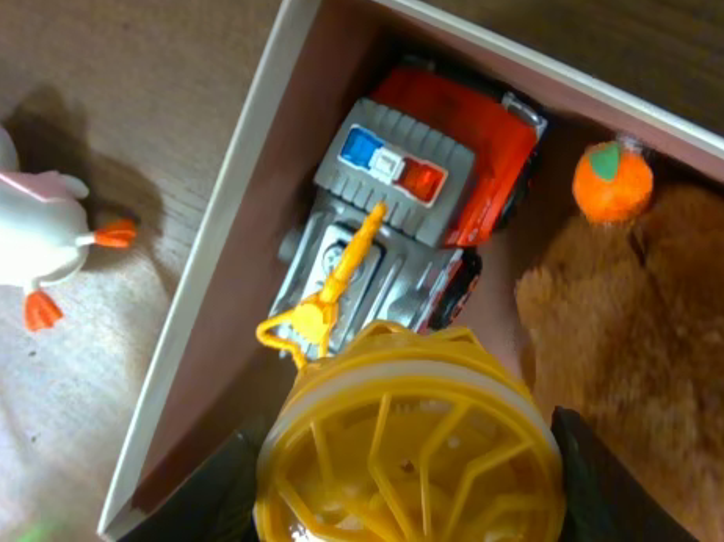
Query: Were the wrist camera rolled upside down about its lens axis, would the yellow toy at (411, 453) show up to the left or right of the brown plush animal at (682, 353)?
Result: right
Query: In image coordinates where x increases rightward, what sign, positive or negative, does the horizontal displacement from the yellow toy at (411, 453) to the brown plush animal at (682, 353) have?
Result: positive
